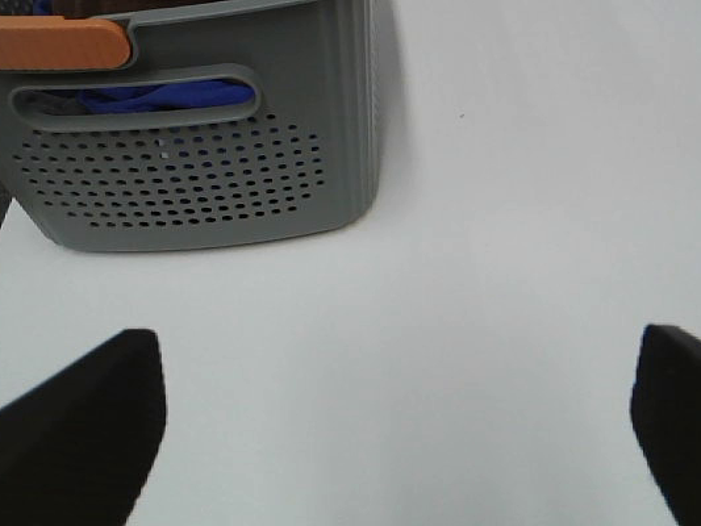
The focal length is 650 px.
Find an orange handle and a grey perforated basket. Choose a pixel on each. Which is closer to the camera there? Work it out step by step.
Orange handle: at (51, 44), depth ~ 28.8 cm
Grey perforated basket: at (243, 165), depth ~ 37.4 cm
Comparison: 28.8 < 37.4
Closer to the camera: orange handle
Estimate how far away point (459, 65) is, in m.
0.563
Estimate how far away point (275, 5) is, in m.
0.291
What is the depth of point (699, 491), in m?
0.100
